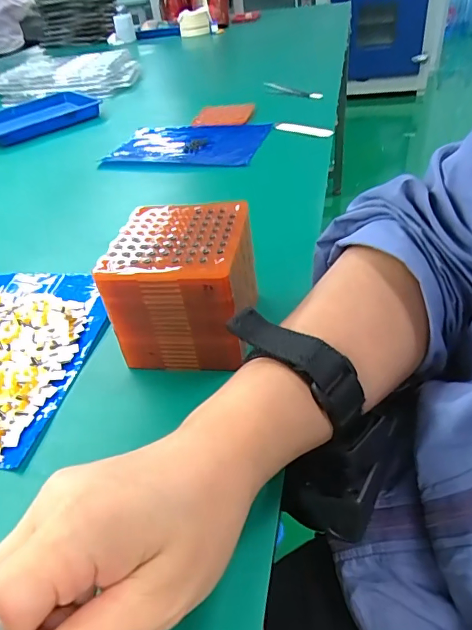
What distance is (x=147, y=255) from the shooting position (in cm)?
27.1

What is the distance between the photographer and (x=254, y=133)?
0.66 m

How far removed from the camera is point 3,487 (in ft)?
0.81

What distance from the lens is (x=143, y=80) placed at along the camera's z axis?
0.98 m

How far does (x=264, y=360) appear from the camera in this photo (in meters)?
0.21

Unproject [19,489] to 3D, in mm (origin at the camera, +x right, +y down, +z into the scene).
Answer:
(-120, 97, 243)

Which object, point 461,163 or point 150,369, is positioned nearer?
point 461,163

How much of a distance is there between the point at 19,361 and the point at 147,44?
4.382 feet

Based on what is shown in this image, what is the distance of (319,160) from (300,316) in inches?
17.33

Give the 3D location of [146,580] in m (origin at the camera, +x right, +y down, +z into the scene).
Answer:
(-0.028, 0.082, 0.136)

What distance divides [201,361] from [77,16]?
154.2 centimetres

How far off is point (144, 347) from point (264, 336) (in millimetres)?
106

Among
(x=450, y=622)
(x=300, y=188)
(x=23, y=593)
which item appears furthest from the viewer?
(x=300, y=188)

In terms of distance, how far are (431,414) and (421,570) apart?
0.09 metres

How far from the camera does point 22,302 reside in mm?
376

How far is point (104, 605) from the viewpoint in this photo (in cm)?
13.2

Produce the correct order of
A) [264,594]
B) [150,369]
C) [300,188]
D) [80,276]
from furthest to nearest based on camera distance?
1. [300,188]
2. [80,276]
3. [150,369]
4. [264,594]

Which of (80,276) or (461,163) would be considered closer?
(461,163)

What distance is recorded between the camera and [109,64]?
0.98 meters

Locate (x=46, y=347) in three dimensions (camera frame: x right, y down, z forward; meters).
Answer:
(-0.141, 0.025, 0.330)

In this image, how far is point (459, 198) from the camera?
24.8cm

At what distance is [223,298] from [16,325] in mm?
191

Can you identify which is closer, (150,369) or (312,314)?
(312,314)
